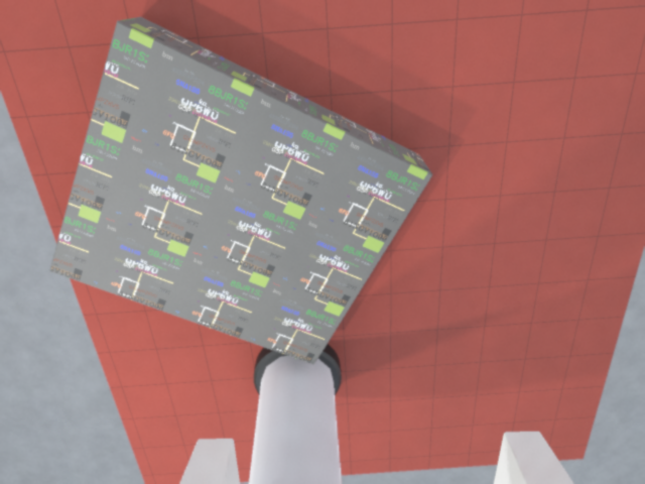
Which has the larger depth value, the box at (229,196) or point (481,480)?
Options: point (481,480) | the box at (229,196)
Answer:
point (481,480)
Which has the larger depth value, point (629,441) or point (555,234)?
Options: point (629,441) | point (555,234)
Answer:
point (629,441)
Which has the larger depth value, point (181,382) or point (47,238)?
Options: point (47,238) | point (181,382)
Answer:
point (47,238)
